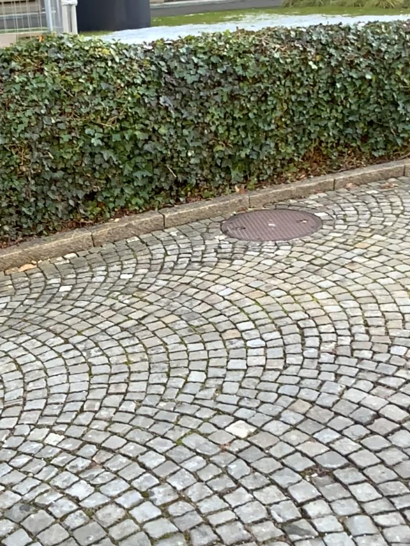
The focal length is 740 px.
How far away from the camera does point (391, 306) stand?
4.06 metres

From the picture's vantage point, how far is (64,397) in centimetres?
342

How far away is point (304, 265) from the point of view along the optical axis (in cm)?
472

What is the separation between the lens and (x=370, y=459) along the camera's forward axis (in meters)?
2.81

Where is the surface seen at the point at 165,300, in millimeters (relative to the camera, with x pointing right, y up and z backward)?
(-237, -163, -4379)

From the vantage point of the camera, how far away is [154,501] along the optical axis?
267 cm

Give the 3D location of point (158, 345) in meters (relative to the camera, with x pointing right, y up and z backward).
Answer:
(-0.24, -0.38, -3.84)

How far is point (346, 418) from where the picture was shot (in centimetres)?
309

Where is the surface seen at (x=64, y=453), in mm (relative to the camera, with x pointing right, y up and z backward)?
(-581, -745, -3002)

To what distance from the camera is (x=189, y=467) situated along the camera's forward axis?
9.37 ft

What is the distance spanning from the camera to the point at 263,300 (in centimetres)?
427

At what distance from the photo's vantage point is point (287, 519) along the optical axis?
99.1 inches
